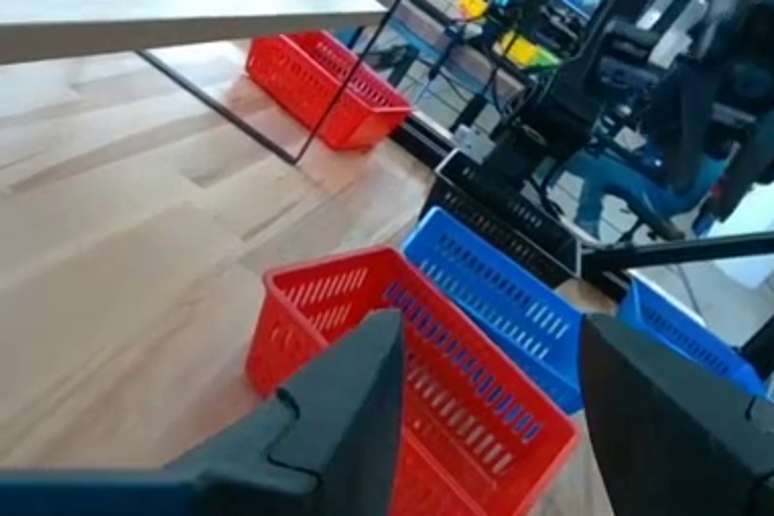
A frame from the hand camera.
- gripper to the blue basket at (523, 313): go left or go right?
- Right, that's it.
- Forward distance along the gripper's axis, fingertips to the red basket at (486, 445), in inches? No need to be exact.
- It's 8 inches.
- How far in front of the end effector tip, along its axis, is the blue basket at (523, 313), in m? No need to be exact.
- 0.36 metres more.
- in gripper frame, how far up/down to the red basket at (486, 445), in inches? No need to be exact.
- The up/down offset of the red basket at (486, 445) from the tool axis, in the gripper's frame, is 7 inches down.
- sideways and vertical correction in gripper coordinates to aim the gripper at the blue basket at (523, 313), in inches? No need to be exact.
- Move 2 inches to the right and 7 inches down.
